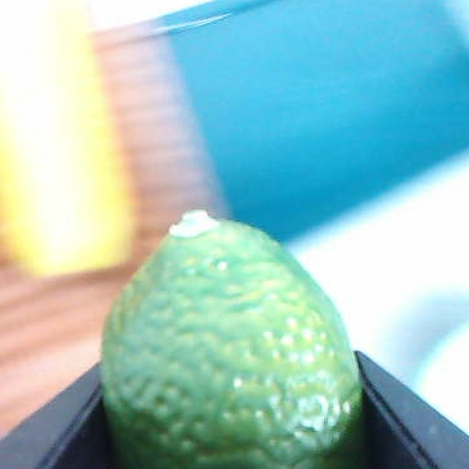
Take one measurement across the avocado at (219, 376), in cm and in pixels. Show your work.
Actual size ≈ 4.4 cm
Opposite edges: (102, 386), (357, 366)
Size in pixels = √((357 - 102)² + (386 - 366)²) = 256 px
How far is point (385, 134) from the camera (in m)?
0.355
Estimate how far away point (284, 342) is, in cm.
8.9
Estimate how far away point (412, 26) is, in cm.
37.7
